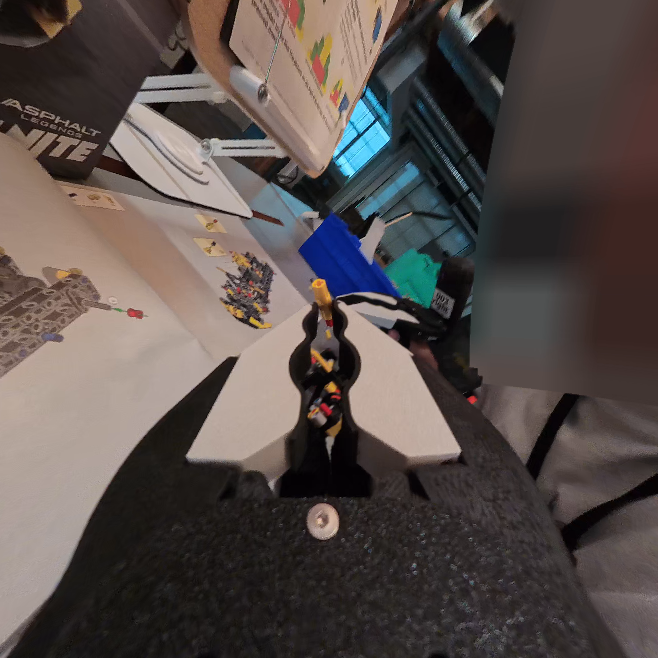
### Between the surface at column 404, row 42 and the surface at column 8, row 586, what's the distance in centimetres?
around 93.4 cm

### what depth is the surface at column 8, row 586 at
Report lengths in centimetres.
around 7.8 cm

### The surface at column 551, row 408 — depth in centimetres?
around 32.2 cm

### how much behind the surface at column 284, row 401 is the surface at column 382, row 307
Report lengths in centimetres.
around 25.7 cm

### What's the depth of the surface at column 404, row 42 in this frame in centimetres?
around 61.9 cm

### Compute the depth of the surface at column 311, row 654 in camera coordinates. Report lengths in centimetres.
around 3.7 cm

### Would the surface at column 33, row 314 be more than 20 cm from the camera in this shot? Write 1 for yes and 0 for no.
0

### What is the distance between the surface at column 284, row 401 and the surface at column 551, row 408, measured point to point in centimetres?
around 37.2 cm

